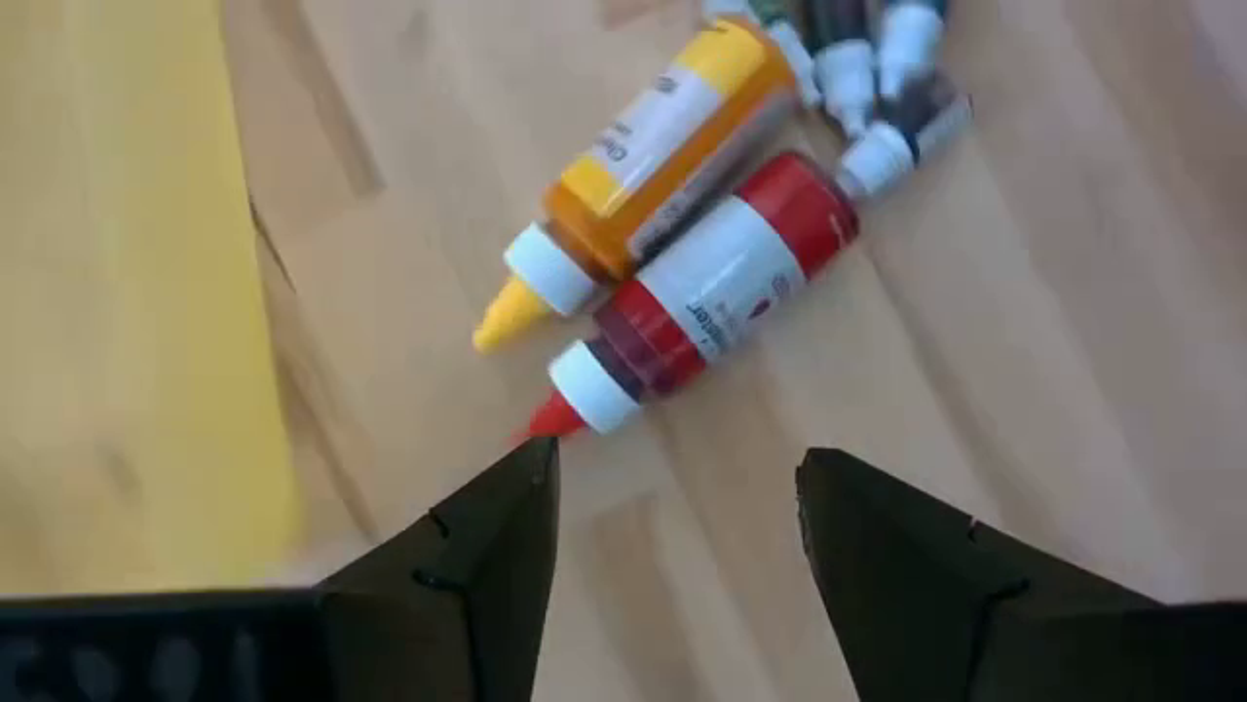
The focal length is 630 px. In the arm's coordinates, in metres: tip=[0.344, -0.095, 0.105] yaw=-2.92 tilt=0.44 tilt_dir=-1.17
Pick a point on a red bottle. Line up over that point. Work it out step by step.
Red bottle: pixel (719, 293)
Spot straight below the gripper: (686, 439)
Error right in the image ~ 0.009 m
Error up in the image ~ 0.041 m
Image right, in the arm's axes = (cos(yaw), sin(yaw)) = (cos(-2.92), sin(-2.92)) = (-0.976, -0.220)
Image up, in the arm's axes = (-sin(yaw), cos(yaw)) = (0.220, -0.976)
Move = error right * image right + error up * image up = 0.009 * (-0.976, -0.220) + 0.041 * (0.220, -0.976) = (0.000, -0.042) m
Goal = tip + move = (0.344, -0.095) + (0.000, -0.042) = (0.344, -0.137) m
Length of the move = sqrt(0.000**2 + (-0.042)**2) = 0.042 m
Already lined up (within 0.02 m)? 0.042 >= 0.02, so no
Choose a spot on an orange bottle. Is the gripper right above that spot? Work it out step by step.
Orange bottle: pixel (653, 141)
Spot straight below the gripper: (686, 439)
Error right in the image ~ -0.008 m
Error up in the image ~ 0.083 m
Image right, in the arm's axes = (cos(yaw), sin(yaw)) = (cos(-2.92), sin(-2.92)) = (-0.976, -0.220)
Image up, in the arm's axes = (-sin(yaw), cos(yaw)) = (0.220, -0.976)
Move = error right * image right + error up * image up = -0.008 * (-0.976, -0.220) + 0.083 * (0.220, -0.976) = (0.026, -0.079) m
Goal = tip + move = (0.344, -0.095) + (0.026, -0.079) = (0.370, -0.174) m
Length of the move = sqrt(0.026**2 + (-0.079)**2) = 0.083 m
Lined up (within 0.02 m)? 0.083 >= 0.02, so no
